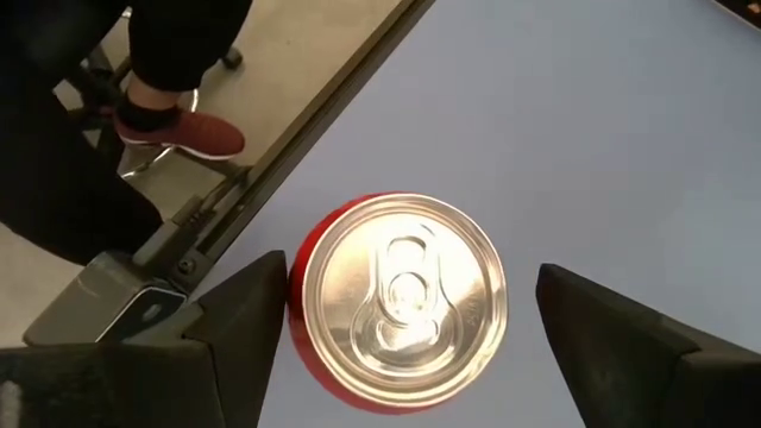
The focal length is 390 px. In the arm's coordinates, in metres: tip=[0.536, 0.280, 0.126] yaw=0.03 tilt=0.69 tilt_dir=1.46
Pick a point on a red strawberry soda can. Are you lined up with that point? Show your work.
Red strawberry soda can: pixel (404, 303)
Going straight down, the gripper lands at: (423, 282)
Offset right in the image ≈ -0.007 m
Offset up in the image ≈ -0.007 m
Image right, in the arm's axes = (cos(yaw), sin(yaw)) = (cos(0.03), sin(0.03)) = (1.000, 0.030)
Image up, in the arm's axes = (-sin(yaw), cos(yaw)) = (-0.030, 1.000)
Move = offset right * image right + offset up * image up = -0.007 * (1.000, 0.030) + (-0.007) * (-0.030, 1.000) = (-0.007, -0.007) m
Target = tip + move = (0.536, 0.280) + (-0.007, -0.007) = (0.529, 0.273) m
Length of the move = sqrt((-0.007)^2 + (-0.007)^2) = 0.010 m
Lined up (within 0.02 m)? 0.010 < 0.02, so yes
